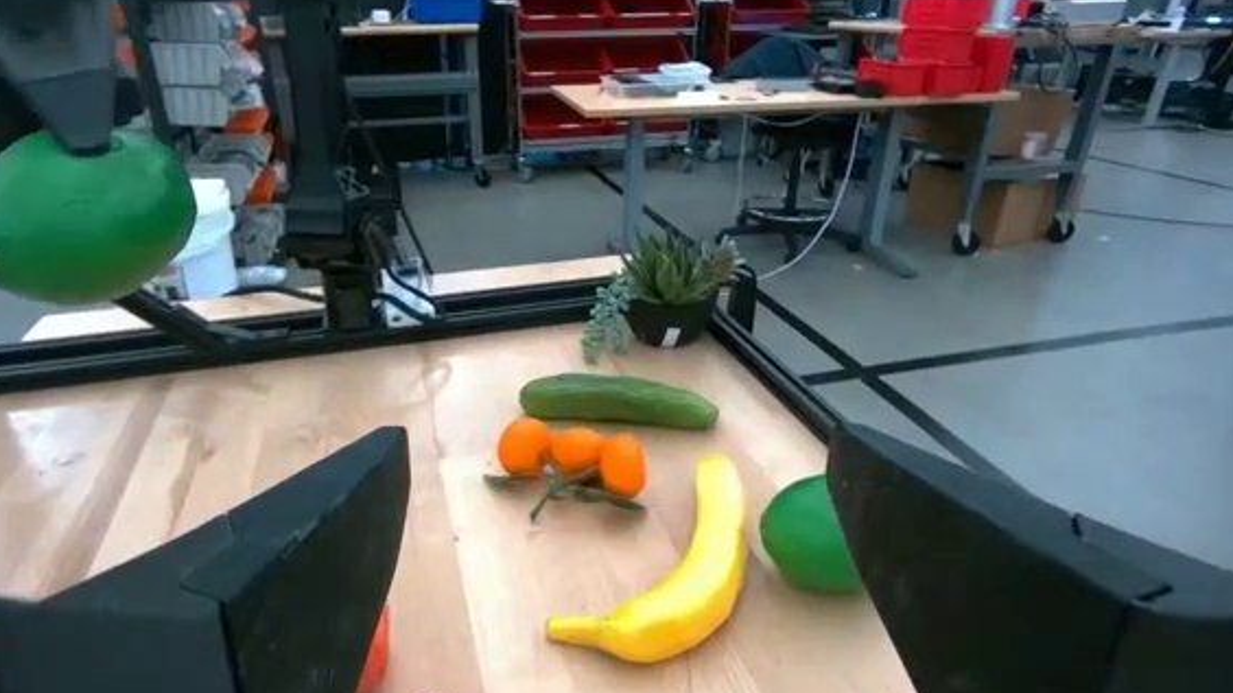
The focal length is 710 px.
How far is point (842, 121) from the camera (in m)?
3.027
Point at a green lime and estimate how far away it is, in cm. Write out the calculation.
Location: (73, 226)
Opposite edges: (75, 158), (75, 302)
Apparent size = 302 − 158 = 144 px
Real size ≈ 5.3 cm
Depth = focal length × real size / apparent size = 710 × 5.3 / 144 = 26.1 cm
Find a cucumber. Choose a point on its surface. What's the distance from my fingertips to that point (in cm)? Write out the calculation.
Where the fingertips would meet: pixel (618, 451), depth ≈ 10.9 cm
Cucumber: pixel (578, 396), depth ≈ 58.4 cm
Ahead = object depth − fingertip depth = 58.4 − 10.9 = 47.5 cm
Right of the fingertips ≈ 1.3 cm
Down from the fingertips ≈ 3.6 cm
Distance = √(ahead² + right² + down²) = √(47.5² + 1.3² + 3.6²) = 47.7 cm
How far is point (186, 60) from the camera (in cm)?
231.0
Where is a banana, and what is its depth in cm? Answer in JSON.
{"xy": [661, 624], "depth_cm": 37.6}
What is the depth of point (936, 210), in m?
3.361
